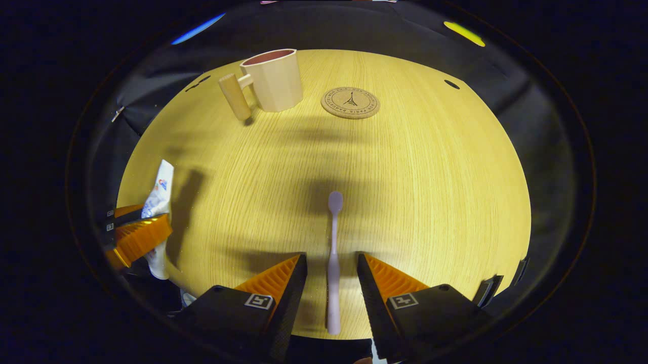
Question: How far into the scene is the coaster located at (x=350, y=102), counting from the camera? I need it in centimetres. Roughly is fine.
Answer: 21

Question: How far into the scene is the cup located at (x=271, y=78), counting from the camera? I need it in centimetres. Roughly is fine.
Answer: 15

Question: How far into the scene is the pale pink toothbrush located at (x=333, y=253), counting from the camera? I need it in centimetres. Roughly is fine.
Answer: 14

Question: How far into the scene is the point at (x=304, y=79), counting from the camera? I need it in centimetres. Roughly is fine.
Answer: 25

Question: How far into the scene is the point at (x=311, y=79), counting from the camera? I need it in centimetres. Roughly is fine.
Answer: 25

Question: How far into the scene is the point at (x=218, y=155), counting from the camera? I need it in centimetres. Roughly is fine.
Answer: 20

